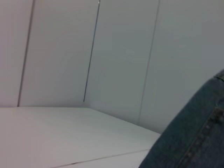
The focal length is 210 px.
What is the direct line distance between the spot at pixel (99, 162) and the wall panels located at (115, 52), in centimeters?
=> Approximately 70.5 cm.
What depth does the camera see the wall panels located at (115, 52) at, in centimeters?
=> It's roughly 109.4 cm from the lens.
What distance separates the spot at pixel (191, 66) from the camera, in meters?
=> About 0.825 m from the camera.
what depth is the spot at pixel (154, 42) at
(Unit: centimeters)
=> It's about 94.8 cm away.
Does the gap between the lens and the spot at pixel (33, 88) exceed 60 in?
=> no
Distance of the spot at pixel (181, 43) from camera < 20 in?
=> no
